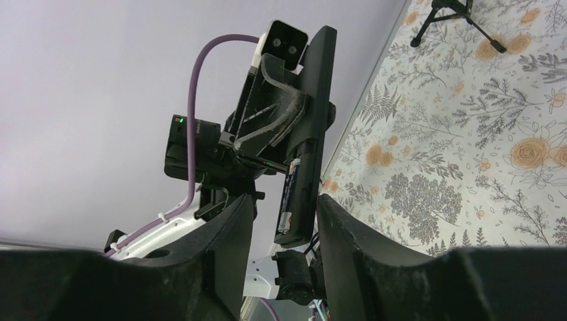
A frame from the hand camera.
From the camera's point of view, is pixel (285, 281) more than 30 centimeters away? Yes
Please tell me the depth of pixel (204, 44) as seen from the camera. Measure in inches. Maybe 25 inches.
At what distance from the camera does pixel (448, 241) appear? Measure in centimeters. About 41 centimeters.
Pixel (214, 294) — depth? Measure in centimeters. 7 centimeters from the camera.
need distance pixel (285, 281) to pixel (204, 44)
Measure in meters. Roughly 0.51 meters.
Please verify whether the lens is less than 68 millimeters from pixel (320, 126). No
